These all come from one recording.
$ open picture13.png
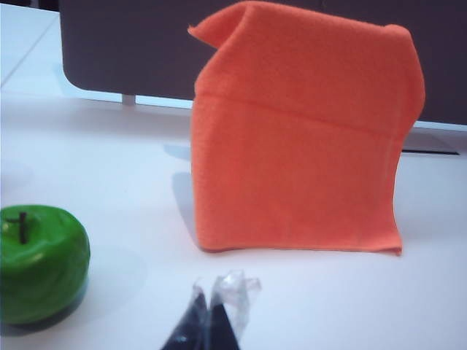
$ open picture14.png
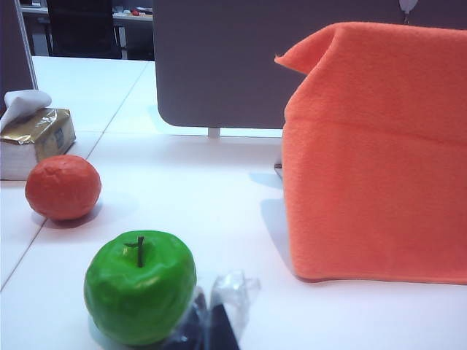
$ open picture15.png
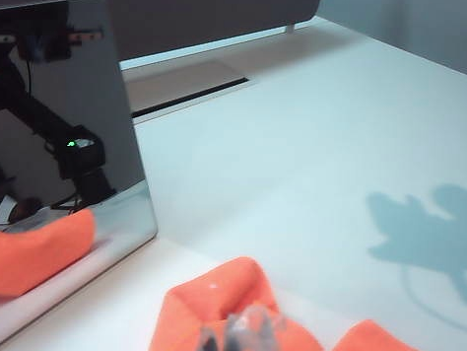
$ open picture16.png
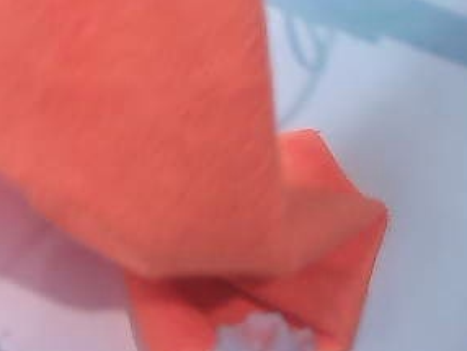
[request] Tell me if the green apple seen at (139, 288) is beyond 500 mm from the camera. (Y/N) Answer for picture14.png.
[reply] N
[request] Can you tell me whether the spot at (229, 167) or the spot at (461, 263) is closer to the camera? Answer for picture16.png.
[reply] spot at (229, 167)
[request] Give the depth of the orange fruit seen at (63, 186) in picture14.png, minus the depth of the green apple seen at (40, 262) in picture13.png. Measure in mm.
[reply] 133
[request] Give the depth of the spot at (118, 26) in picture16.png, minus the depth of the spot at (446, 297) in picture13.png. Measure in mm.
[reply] -128
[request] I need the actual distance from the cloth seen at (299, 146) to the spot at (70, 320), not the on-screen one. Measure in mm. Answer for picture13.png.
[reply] 254
